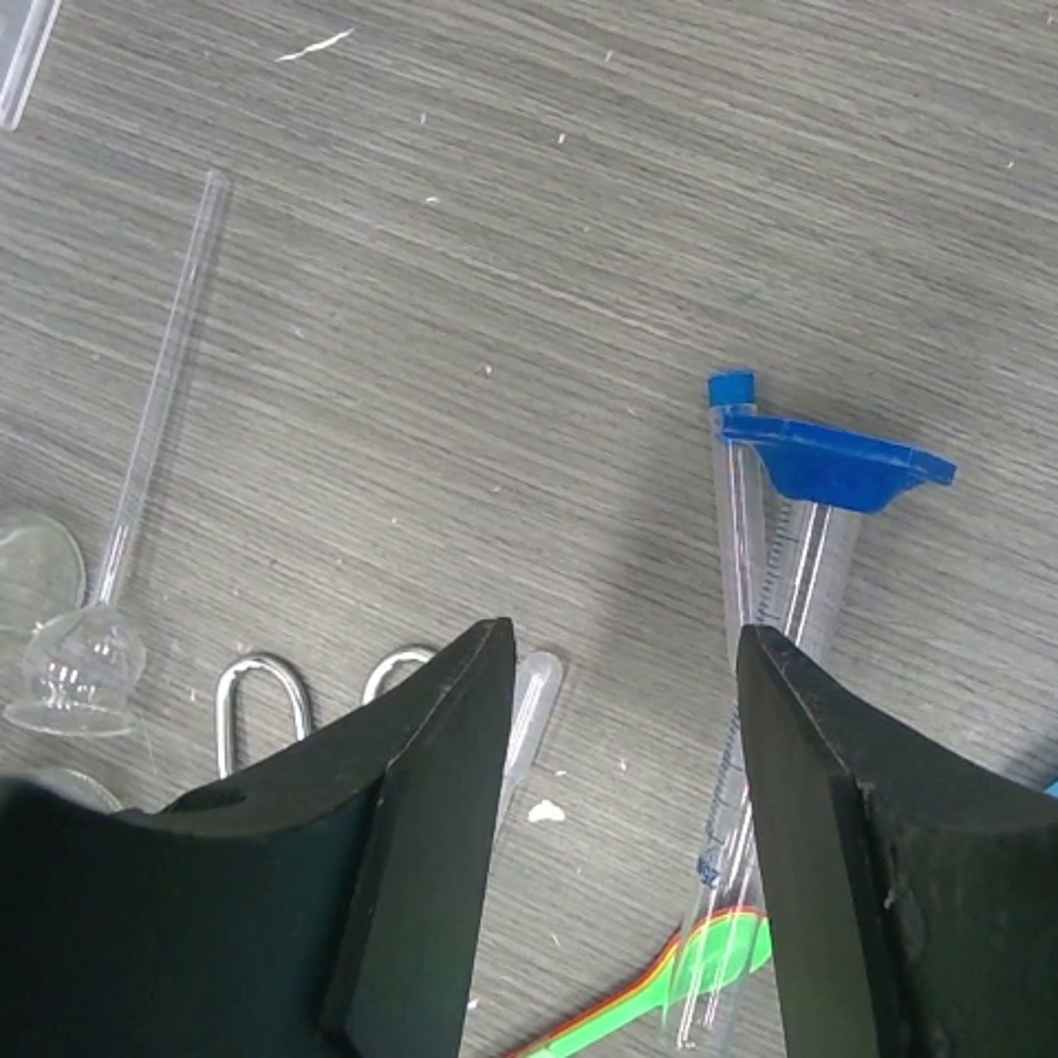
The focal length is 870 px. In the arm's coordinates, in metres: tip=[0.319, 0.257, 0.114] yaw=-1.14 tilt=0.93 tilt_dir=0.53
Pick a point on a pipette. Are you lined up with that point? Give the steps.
Pipette: at (82, 666)
Where the gripper would land if lowered straight down: (673, 617)
Error right in the picture ≈ -0.170 m
Error up in the picture ≈ -0.014 m
Picture right, in the arm's axes = (cos(yaw), sin(yaw)) = (cos(-1.14), sin(-1.14)) = (0.418, -0.909)
Picture up, in the arm's axes = (-sin(yaw), cos(yaw)) = (0.909, 0.418)
Move = error right × picture right + error up × picture up = -0.170 × (0.418, -0.909) + (-0.014) × (0.909, 0.418) = (-0.084, 0.149) m
Target = tip + move = (0.319, 0.257) + (-0.084, 0.149) = (0.235, 0.406) m
Length of the move = √((-0.084)² + 0.149²) = 0.171 m
Lined up (within 0.02 m)? 0.171 ≥ 0.02, so no
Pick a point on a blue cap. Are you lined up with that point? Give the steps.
Blue cap: at (821, 463)
Where the gripper would land if lowered straight down: (673, 617)
Error right in the picture ≈ 0.038 m
Error up in the picture ≈ 0.037 m
Picture right, in the arm's axes = (cos(yaw), sin(yaw)) = (cos(-1.14), sin(-1.14)) = (0.418, -0.909)
Picture up, in the arm's axes = (-sin(yaw), cos(yaw)) = (0.909, 0.418)
Move = error right × picture right + error up × picture up = 0.038 × (0.418, -0.909) + 0.037 × (0.909, 0.418) = (0.050, -0.019) m
Target = tip + move = (0.319, 0.257) + (0.050, -0.019) = (0.369, 0.238) m
Length of the move = √(0.050² + (-0.019)²) = 0.053 m
Lined up (within 0.02 m)? 0.053 ≥ 0.02, so no
